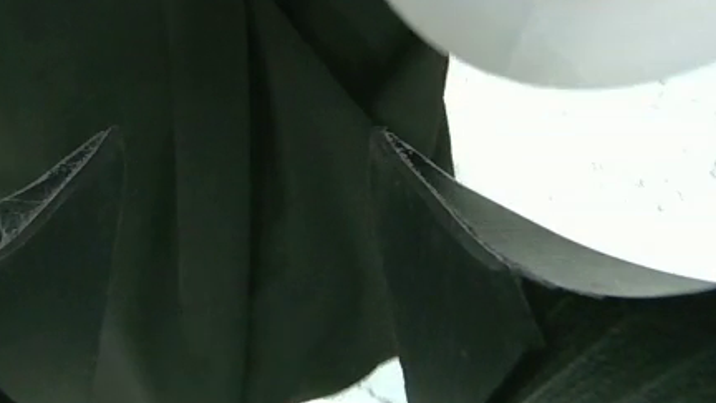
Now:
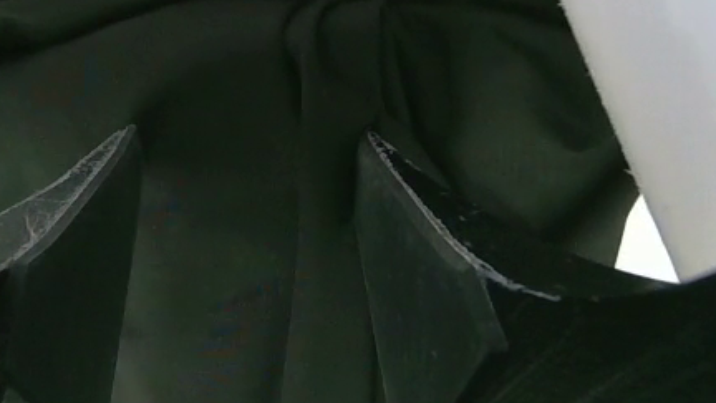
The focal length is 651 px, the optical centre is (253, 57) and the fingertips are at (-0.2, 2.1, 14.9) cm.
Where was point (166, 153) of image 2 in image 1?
[50, 9]
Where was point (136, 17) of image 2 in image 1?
out of view
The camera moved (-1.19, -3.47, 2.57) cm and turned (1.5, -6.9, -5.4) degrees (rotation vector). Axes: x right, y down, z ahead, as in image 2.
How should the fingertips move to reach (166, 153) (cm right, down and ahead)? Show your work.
Same point in image 1: (50, 9)
Lens distortion: small
Corrected for the turn = (50, 9) rotated by (-1.5, 6.9, 5.4) degrees = (138, 13)
Disparity in y = 13 - 153 = -140 px
Pixels from centre = 13 - 57 = -44 px
Depth = (focal length * move down - pixels from centre * move ahead) / disparity = (651 * (-3.47) - (-44) * 2.57) / (-140) = (-2258.97 - (-113.08)) / (-140) = -2145.89 / (-140) = 15.3 cm
Right of the camera = (x - centre x) * depth / focal length = (166 - 253) * 15.3 / 651 = -2.0 cm
Down from the camera = (y - centre y) * depth / focal length = (153 - 57) * 15.3 / 651 = 2.3 cm
From the fingertips = (right, down, depth) - fingertips = (-2.0, 2.3, 15.3) - (-0.2, 2.1, 14.9) = (-1.8, 0.2, 0.4) cm
Would closing now pinch that exact spot? yes
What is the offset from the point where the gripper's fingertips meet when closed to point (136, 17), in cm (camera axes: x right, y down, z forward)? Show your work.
Same point in image 1: out of view, so can't triangulate
Depth by eye ≈ 16.1 cm
Right of the camera = (x - centre x) * depth / focal length = (136 - 253) * 16.1 / 651 = -2.9 cm
Down from the camera = (y - centre y) * depth / focal length = (17 - 57) * 16.1 / 651 = -1.0 cm
From the fingertips = (right, down, depth) - fingertips = (-2.9, -1.0, 16.1) - (-0.2, 2.1, 14.9) = (-2.7, -3.1, 1.2) cm
Would closing now pinch that exact spot? no
